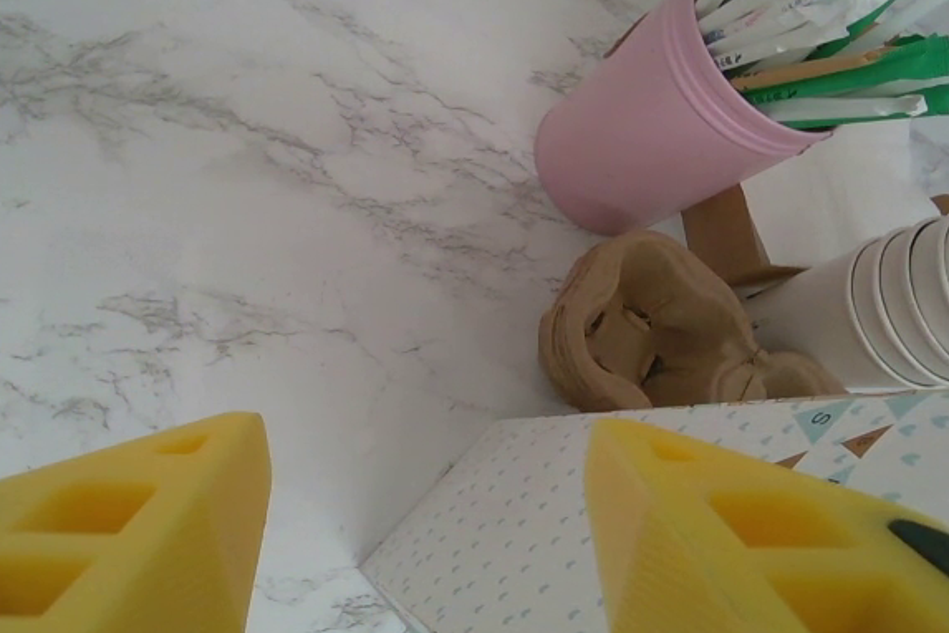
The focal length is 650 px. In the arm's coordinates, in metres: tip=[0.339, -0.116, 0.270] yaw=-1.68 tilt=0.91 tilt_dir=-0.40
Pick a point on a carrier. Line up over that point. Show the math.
Carrier: at (650, 340)
Going straight down, the gripper lands at: (256, 470)
Error right in the picture ≈ 0.218 m
Error up in the picture ≈ 0.077 m
Picture right, in the arm's axes = (cos(yaw), sin(yaw)) = (cos(-1.68), sin(-1.68)) = (-0.109, -0.994)
Picture up, in the arm's axes = (-sin(yaw), cos(yaw)) = (0.994, -0.109)
Move = error right · picture right + error up · picture up = 0.218 · (-0.109, -0.994) + 0.077 · (0.994, -0.109) = (0.053, -0.225) m
Goal = tip + move = (0.339, -0.116) + (0.053, -0.225) = (0.392, -0.341) m
Length of the move = √(0.053² + (-0.225)²) = 0.231 m
Lined up before moving (within 0.02 m)? 0.231 ≥ 0.02, so no
